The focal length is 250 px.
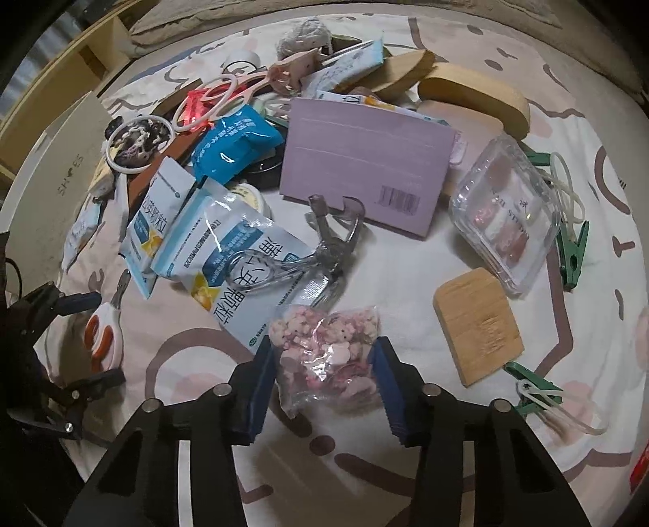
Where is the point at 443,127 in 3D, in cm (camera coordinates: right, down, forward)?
(6.0, -7.8, 10.1)

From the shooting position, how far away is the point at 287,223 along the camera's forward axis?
5.81 inches

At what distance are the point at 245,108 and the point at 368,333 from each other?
17.9 centimetres

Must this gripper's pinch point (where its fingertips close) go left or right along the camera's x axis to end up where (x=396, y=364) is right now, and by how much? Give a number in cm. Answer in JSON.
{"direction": "right", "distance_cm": 2.6}

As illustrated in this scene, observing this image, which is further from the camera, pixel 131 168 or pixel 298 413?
pixel 131 168

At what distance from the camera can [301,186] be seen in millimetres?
142

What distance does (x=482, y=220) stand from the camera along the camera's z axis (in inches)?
4.28

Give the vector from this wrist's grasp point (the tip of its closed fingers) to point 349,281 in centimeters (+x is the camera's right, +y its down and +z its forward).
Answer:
(1.1, -3.5, 0.5)

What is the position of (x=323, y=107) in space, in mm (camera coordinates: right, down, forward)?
(-2, -96, 116)

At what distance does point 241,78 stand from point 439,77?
0.182 metres

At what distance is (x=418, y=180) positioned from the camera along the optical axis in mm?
118

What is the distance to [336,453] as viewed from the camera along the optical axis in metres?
0.109

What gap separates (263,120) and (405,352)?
6.57 inches

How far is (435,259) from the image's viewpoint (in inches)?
5.10

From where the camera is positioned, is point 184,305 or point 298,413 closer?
point 298,413

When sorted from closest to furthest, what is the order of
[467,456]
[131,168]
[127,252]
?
[467,456] < [127,252] < [131,168]

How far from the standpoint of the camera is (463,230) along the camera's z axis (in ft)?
0.363

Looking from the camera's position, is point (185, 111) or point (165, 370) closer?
point (165, 370)

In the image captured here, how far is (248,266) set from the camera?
0.125 meters

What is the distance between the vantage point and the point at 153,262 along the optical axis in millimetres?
128

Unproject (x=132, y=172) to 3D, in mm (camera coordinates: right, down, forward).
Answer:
(-187, -103, 171)

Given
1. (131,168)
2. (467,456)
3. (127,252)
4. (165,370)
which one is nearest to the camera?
(467,456)

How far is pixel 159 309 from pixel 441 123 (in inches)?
8.34

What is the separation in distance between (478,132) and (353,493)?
0.217 m

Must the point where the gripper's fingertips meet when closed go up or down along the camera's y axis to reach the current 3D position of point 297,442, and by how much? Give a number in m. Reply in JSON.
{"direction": "down", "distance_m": 0.051}

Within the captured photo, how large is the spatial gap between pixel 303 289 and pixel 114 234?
20.5 centimetres

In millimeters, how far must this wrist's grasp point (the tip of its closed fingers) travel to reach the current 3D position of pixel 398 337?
37
